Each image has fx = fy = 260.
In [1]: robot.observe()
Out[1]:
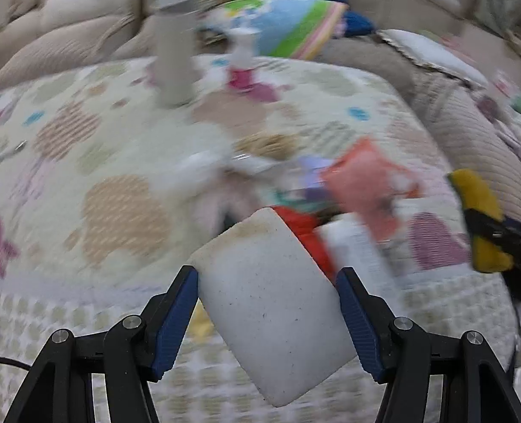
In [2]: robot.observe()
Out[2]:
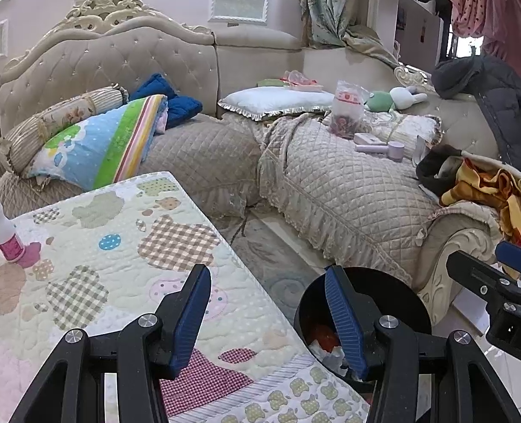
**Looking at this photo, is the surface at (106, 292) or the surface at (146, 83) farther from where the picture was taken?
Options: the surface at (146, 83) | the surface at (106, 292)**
the surface at (146, 83)

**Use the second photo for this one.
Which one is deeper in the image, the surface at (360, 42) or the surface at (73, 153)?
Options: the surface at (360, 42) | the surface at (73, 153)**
the surface at (360, 42)

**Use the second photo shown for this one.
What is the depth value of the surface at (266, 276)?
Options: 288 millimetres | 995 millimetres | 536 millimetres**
995 millimetres

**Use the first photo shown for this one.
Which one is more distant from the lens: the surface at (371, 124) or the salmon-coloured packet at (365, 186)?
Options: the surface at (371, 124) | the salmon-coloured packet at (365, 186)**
the surface at (371, 124)

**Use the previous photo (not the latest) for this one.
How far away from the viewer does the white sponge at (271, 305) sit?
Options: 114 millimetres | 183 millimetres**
114 millimetres

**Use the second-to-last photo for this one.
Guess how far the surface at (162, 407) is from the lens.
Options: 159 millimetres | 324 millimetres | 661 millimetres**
159 millimetres

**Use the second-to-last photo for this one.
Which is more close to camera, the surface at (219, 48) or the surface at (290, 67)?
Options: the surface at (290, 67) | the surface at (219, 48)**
the surface at (290, 67)

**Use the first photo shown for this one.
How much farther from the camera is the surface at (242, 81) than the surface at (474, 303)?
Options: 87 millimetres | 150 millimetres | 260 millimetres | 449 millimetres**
150 millimetres

